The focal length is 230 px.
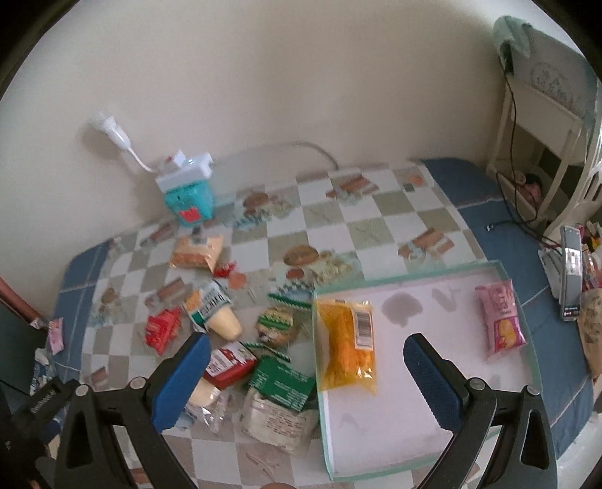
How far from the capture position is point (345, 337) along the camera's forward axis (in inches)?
8.81

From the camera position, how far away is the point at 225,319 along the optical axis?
0.889ft

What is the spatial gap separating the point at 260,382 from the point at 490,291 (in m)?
0.314

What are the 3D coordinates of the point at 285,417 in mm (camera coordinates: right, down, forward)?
(-17, 184, 199)

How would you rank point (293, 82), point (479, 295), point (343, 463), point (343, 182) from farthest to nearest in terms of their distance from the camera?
point (343, 182)
point (293, 82)
point (479, 295)
point (343, 463)

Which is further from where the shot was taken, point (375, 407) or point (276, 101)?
point (276, 101)

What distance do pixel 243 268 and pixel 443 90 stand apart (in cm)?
54.0

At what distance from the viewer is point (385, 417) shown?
0.631 ft

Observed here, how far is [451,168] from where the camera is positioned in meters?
0.449

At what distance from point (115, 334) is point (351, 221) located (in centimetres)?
48.2

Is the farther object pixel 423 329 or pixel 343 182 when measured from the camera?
pixel 343 182

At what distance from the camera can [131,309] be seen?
339 mm

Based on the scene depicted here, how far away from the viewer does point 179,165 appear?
35.9 centimetres

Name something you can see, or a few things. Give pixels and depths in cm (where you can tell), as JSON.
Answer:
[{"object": "pink packet", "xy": [500, 319], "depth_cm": 20.1}, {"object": "orange packet", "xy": [349, 336], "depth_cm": 22.3}, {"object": "phone", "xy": [570, 279]}]

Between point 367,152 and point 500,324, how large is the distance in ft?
1.347

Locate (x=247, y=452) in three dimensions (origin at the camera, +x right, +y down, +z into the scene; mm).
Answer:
(-65, 240, 184)

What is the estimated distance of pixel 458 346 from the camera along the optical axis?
223mm

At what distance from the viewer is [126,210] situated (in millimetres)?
455
